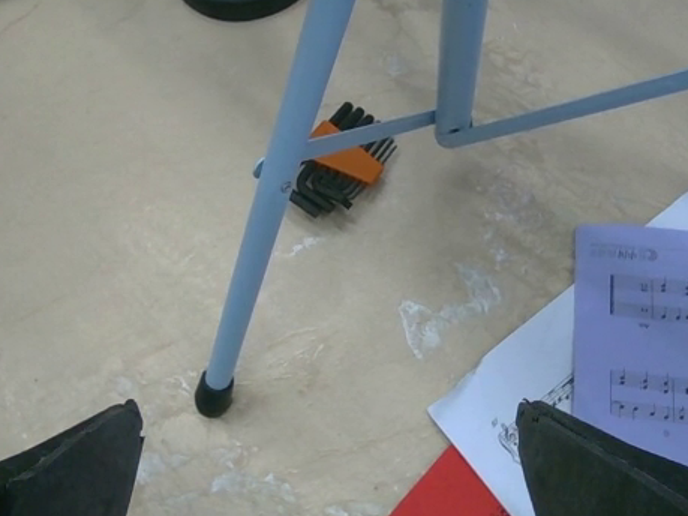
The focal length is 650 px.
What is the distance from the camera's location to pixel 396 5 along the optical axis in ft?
1.437

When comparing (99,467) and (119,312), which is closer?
(99,467)

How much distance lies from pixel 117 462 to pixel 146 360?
0.244 metres

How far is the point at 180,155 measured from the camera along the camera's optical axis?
411mm

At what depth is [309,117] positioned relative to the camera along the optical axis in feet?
0.730

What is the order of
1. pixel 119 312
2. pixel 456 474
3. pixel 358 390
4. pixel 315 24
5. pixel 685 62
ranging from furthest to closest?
pixel 685 62 → pixel 119 312 → pixel 358 390 → pixel 456 474 → pixel 315 24

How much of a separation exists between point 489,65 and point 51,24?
0.308 m

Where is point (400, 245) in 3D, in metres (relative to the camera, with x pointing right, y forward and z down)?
(0.032, 0.374, -0.007)

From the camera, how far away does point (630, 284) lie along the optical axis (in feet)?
1.146

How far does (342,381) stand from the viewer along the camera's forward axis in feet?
1.143

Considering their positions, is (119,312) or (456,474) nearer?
(456,474)

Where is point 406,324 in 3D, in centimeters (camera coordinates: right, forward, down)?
(3.4, 35.7, 3.6)

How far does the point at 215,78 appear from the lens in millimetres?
430

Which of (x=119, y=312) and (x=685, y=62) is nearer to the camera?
(x=119, y=312)

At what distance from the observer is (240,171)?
0.402 m

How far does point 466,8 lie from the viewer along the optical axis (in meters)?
0.263

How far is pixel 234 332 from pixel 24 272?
0.571ft

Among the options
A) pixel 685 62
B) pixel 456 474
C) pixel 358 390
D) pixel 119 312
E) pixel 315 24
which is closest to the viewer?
pixel 315 24

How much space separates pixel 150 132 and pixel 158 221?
6.4cm

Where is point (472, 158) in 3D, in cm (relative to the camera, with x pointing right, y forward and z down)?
(7.7, 39.0, -6.0)

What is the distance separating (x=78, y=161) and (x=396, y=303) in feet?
0.739

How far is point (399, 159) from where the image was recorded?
394 mm

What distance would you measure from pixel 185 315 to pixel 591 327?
0.223 m
